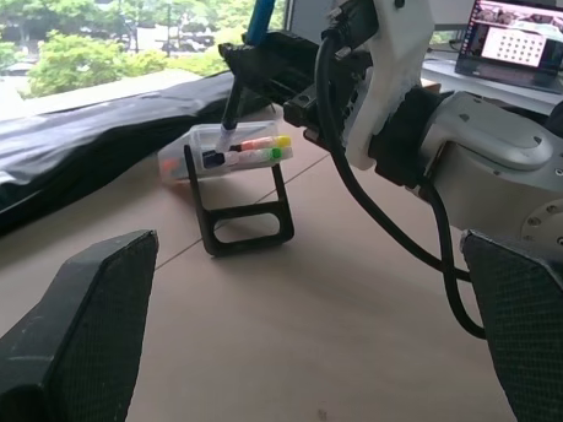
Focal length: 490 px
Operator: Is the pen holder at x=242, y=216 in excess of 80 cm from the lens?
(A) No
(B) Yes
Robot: (A) No
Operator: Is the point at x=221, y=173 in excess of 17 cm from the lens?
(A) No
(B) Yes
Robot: (B) Yes
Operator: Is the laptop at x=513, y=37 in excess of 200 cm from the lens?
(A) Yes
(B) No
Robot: (B) No
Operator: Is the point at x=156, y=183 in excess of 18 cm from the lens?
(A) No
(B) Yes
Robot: (B) Yes
